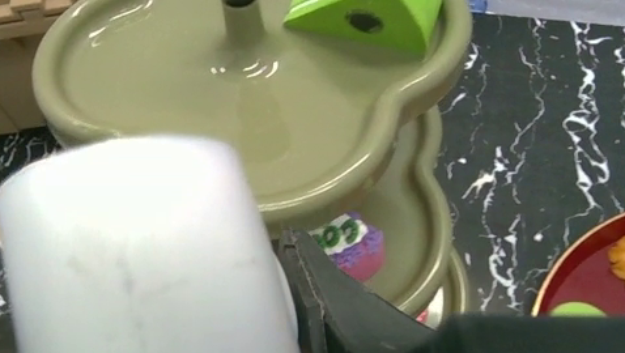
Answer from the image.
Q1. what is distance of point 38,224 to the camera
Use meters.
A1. About 0.078 meters from the camera.

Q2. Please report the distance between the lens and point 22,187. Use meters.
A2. Estimated at 0.082 meters.

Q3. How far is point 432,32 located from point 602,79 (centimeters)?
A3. It comes to 37.4 centimeters.

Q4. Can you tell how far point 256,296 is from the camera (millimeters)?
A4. Somewhere near 84 millimeters.

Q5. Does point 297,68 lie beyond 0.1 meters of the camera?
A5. yes

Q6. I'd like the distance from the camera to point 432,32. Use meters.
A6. Maybe 0.259 meters.

